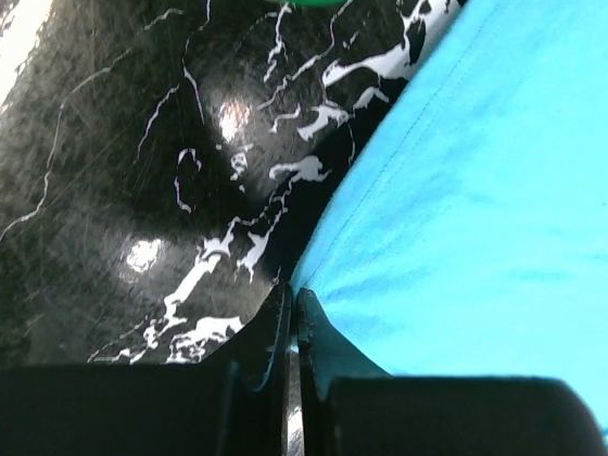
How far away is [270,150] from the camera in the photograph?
0.152 meters

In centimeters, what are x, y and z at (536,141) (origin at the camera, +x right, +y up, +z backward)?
(9.7, 3.6, -17.7)

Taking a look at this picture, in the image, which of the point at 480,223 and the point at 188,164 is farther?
the point at 480,223

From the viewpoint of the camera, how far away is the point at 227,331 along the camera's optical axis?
0.182m

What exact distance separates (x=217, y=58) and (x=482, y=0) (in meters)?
0.093

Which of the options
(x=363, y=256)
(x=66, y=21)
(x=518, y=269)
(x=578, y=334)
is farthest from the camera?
(x=578, y=334)

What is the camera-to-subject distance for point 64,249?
0.144 m

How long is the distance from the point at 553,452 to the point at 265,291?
15.4cm

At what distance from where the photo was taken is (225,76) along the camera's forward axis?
0.137m

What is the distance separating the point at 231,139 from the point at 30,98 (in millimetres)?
60

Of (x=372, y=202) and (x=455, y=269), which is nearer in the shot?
(x=372, y=202)

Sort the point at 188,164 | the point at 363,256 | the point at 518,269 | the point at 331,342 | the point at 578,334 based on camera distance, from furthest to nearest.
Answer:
the point at 578,334 > the point at 518,269 > the point at 363,256 > the point at 188,164 > the point at 331,342

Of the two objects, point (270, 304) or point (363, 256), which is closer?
point (270, 304)

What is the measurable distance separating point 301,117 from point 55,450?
13.4cm

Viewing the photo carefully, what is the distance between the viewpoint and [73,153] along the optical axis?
13.2 centimetres

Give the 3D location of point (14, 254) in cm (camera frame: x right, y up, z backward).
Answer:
(-9.7, -0.9, -13.9)

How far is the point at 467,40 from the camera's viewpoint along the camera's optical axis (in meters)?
0.153

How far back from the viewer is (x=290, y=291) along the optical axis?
0.140 metres

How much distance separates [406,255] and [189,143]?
95 millimetres

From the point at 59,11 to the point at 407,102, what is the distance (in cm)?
11.2

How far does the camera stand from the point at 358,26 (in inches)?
5.63

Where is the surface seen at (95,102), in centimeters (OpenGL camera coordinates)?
(-6.3, 3.8, -12.8)

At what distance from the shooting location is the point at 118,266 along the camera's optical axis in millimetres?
153
